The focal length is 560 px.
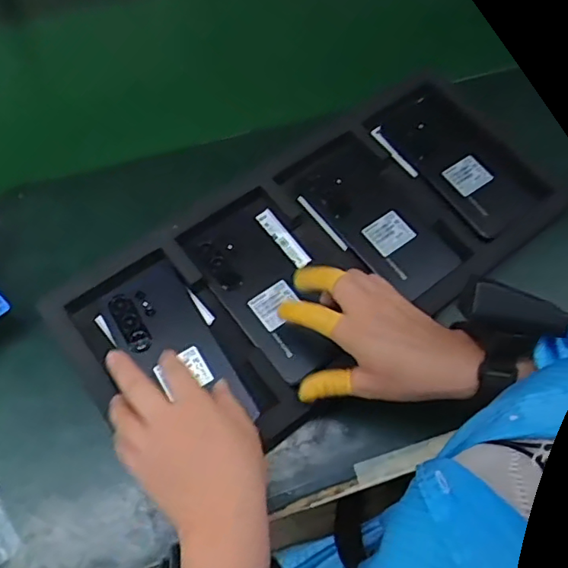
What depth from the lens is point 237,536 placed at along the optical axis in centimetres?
33.5

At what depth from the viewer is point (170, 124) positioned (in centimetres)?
139.4

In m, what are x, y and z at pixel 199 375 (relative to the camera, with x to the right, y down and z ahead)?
(-0.073, 0.079, 0.481)

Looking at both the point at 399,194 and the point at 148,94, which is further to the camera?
the point at 148,94

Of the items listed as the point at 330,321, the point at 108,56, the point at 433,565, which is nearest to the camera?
the point at 433,565

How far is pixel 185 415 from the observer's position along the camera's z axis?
1.242 ft

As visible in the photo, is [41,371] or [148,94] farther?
[148,94]

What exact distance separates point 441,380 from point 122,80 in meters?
1.114

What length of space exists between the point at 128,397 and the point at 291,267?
202 mm

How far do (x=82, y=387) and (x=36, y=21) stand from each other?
3.552 ft

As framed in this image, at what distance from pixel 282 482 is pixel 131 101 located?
110.8 centimetres

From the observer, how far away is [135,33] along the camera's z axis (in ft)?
3.520

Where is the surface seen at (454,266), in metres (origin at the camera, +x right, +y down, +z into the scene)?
(0.160, -0.016, 0.524)

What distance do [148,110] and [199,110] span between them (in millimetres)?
134

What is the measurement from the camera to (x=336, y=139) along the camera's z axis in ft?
1.894

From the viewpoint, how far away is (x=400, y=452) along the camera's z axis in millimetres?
475

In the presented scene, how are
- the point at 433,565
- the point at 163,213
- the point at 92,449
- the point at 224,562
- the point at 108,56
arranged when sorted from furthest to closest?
the point at 108,56 > the point at 163,213 > the point at 92,449 > the point at 224,562 > the point at 433,565

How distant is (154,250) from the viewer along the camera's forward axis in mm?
523

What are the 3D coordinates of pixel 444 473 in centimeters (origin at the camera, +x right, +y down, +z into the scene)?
(8.3, 9.8, 28.8)

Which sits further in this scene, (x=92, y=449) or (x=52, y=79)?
(x=52, y=79)

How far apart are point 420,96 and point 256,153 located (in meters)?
0.189

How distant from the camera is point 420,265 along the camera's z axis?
0.529 m

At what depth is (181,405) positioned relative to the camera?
38.2 centimetres
